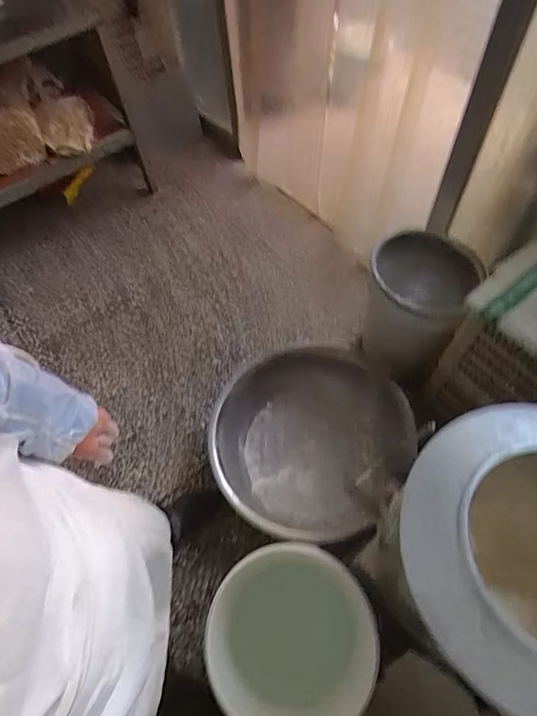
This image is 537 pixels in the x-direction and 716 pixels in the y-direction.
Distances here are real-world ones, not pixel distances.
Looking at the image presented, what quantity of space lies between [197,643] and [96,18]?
210.6 cm

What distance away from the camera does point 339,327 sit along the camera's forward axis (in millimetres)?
1610

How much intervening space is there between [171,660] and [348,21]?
8.012ft

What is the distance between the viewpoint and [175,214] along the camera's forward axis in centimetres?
197.2

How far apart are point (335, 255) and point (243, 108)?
4.205 feet

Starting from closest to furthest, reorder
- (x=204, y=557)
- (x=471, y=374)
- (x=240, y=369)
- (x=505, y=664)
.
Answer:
(x=505, y=664) → (x=471, y=374) → (x=204, y=557) → (x=240, y=369)

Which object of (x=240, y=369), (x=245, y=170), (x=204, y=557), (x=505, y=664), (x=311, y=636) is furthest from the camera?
(x=245, y=170)

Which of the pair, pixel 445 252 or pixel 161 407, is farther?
pixel 161 407

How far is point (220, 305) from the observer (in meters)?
1.701

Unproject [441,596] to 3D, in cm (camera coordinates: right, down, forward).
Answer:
(20.5, 28.3, 51.0)

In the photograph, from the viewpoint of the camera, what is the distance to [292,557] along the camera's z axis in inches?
34.11

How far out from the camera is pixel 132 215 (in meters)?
1.958

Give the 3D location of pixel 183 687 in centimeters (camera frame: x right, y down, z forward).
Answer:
(-22.3, 86.5, 112.7)

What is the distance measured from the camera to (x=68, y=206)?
6.490 ft

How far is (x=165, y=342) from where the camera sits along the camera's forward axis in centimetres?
163.6

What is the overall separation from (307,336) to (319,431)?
410 mm

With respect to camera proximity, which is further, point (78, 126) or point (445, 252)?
point (78, 126)

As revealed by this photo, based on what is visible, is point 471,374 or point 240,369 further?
point 240,369

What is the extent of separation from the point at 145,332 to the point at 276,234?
752 mm

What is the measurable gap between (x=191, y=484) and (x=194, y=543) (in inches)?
6.88

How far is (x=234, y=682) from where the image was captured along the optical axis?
78.2 cm

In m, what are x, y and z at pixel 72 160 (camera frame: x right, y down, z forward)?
(-0.717, -0.723, 1.572)

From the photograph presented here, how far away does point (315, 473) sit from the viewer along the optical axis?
1355 mm
